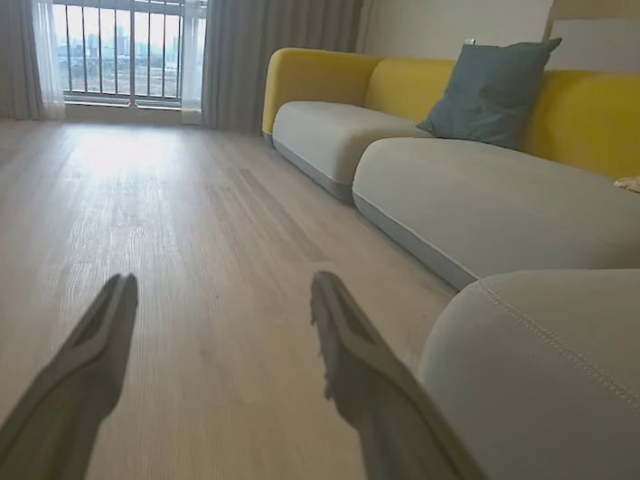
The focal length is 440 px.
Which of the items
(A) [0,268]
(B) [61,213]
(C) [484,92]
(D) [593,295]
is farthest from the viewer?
(C) [484,92]

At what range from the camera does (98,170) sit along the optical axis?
208.7 centimetres

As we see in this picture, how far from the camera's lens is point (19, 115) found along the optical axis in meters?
3.023

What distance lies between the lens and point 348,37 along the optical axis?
12.727 ft

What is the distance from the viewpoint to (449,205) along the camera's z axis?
1.394 m

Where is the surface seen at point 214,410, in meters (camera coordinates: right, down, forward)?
(-0.193, 0.316, 0.802)

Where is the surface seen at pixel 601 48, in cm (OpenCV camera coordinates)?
(110.7, -76.3, 194.5)

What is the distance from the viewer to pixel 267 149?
3030 millimetres

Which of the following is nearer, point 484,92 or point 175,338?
point 175,338

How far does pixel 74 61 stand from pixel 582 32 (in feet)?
10.875

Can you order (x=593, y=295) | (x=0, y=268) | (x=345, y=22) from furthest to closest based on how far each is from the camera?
(x=345, y=22), (x=0, y=268), (x=593, y=295)

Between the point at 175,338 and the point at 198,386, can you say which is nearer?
the point at 198,386

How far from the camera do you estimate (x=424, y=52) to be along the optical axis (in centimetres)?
310.4

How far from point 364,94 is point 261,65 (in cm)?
108.7

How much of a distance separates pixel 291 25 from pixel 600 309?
3.608 m

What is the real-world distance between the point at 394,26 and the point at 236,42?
1216 millimetres

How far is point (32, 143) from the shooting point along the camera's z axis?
2384 millimetres

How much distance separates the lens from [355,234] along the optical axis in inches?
69.42

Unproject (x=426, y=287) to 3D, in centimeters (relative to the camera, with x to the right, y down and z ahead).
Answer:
(31.5, 14.7, 144.2)

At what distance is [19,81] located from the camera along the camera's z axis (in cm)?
293.8

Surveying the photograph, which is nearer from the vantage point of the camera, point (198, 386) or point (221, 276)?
point (198, 386)

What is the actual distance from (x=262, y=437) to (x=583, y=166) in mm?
1444

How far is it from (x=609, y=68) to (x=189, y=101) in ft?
9.375
